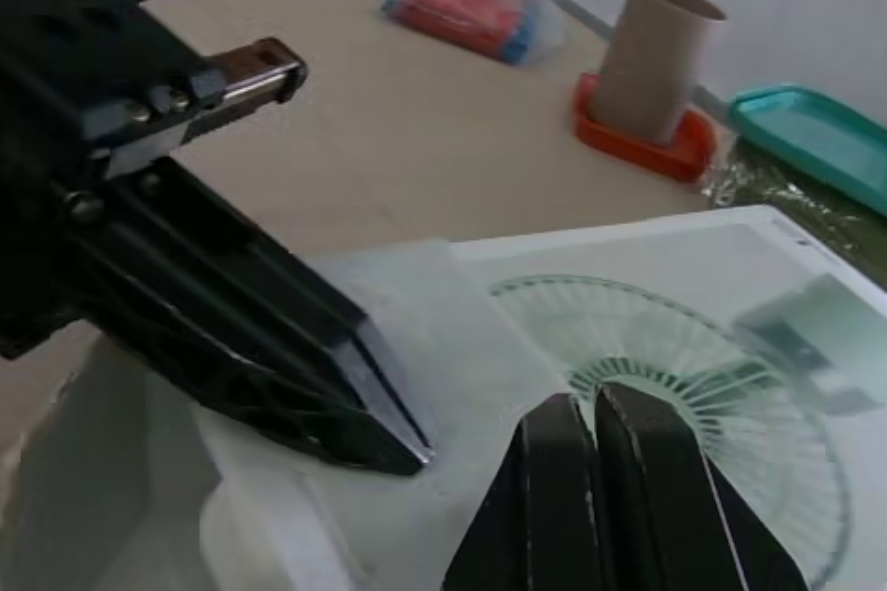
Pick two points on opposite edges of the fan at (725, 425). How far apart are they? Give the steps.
True size ~ 10.4 cm
Edges: (528, 277), (852, 521)
Apparent size = sqrt((852 - 528)**2 + (521 - 277)**2) = 406 px
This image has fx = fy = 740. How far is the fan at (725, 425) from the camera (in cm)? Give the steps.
Distance = focal length * true size / apparent size = 740 * 10.4 / 406 = 19.0 cm
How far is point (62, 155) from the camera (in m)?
0.109
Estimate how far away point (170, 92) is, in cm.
12.3
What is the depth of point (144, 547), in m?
0.155
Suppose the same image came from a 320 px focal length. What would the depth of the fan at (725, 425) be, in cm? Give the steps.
Distance = focal length * true size / apparent size = 320 * 10.4 / 406 = 8.2 cm
